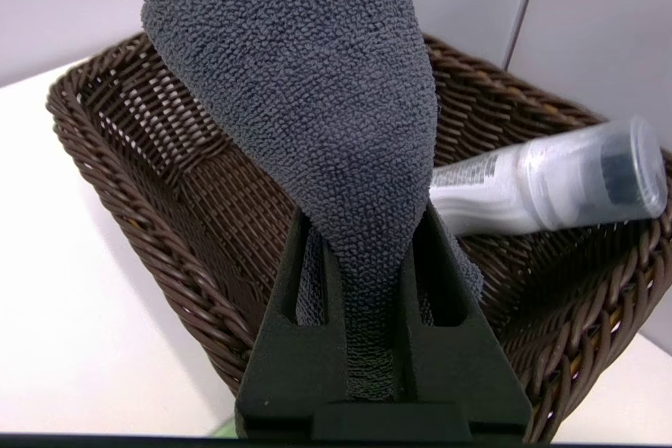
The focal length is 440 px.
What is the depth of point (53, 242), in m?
0.309
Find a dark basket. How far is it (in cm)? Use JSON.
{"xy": [152, 245], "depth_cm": 17.0}
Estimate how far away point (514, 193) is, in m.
0.185
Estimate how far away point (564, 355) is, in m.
0.137
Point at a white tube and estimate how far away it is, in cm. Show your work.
Position in the image: (545, 177)
Endpoints: (542, 137), (553, 231)
Size in pixels = √((553 - 542)² + (231 - 137)²) = 95 px
True size ≈ 3.9 cm
Distance = focal length × true size / size in pixels = 440 × 3.9 / 95 = 18.1 cm
